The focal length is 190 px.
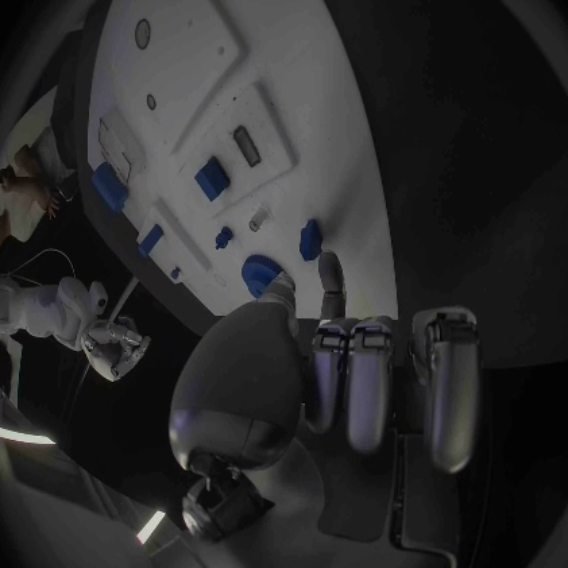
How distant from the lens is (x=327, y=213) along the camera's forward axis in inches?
5.46

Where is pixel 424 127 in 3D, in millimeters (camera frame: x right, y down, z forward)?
(80, -77, 74)

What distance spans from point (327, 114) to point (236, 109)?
5.8 cm

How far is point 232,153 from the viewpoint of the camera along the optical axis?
0.124 metres

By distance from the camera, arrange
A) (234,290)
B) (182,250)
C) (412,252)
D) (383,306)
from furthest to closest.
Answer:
(234,290) > (182,250) > (383,306) > (412,252)

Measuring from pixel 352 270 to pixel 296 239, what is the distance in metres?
0.058

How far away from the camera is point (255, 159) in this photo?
12.1cm

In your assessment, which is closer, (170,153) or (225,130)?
(225,130)

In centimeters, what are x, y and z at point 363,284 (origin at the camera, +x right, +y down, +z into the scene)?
(7.8, -0.1, 17.0)

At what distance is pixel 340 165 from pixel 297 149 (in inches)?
1.20

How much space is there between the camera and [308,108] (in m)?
0.093

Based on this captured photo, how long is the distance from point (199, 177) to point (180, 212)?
0.348ft

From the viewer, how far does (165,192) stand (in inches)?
7.61

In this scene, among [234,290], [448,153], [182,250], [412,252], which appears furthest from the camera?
[234,290]

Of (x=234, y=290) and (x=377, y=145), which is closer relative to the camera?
(x=377, y=145)

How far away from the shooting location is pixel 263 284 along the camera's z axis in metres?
0.205

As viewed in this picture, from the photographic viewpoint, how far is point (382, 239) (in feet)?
0.429

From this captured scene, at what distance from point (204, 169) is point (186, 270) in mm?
190

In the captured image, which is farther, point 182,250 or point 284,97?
point 182,250

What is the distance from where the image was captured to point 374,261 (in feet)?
0.483

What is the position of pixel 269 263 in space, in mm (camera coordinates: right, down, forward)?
(-16, -18, 201)

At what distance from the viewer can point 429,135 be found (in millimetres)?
74
